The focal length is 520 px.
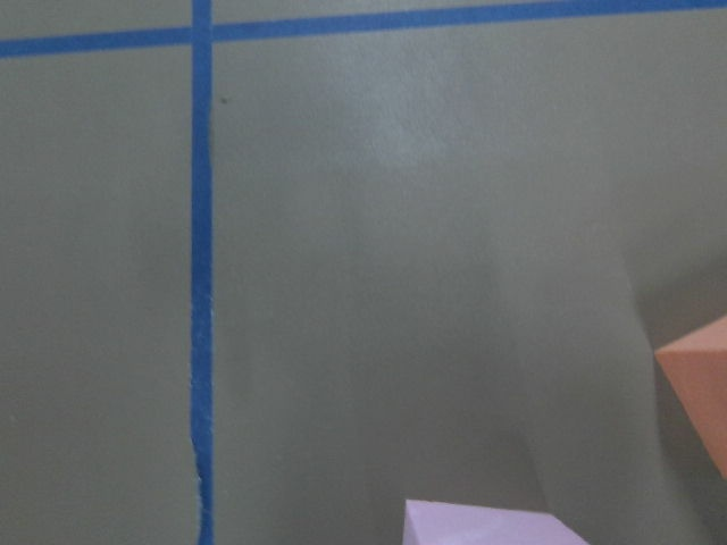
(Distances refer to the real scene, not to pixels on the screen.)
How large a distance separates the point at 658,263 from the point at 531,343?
72 millimetres

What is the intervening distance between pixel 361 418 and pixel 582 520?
0.104 m

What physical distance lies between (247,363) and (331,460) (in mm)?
57

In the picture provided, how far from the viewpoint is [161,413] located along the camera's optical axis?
0.235 metres

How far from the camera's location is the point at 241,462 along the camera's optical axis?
0.231 meters

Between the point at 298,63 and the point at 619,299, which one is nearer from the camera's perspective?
the point at 619,299

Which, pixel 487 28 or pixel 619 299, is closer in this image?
pixel 619 299

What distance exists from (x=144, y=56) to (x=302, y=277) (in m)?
0.140

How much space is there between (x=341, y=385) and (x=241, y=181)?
10.8 cm

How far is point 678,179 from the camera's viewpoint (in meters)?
0.251

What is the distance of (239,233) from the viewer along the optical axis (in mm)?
249

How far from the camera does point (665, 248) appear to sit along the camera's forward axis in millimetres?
246

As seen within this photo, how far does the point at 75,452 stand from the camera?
23.2 centimetres

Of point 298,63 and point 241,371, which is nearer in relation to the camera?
point 241,371

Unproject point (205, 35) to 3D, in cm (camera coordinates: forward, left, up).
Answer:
(26.6, 8.1, 12.0)

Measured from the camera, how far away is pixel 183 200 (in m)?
0.252

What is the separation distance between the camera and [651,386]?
0.235 meters

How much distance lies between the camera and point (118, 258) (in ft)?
0.810

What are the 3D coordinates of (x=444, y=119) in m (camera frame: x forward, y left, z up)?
(0.258, -0.040, 0.074)

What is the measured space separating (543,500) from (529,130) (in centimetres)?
17.1

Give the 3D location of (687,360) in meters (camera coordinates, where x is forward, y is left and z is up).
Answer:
(0.215, -0.133, -0.037)
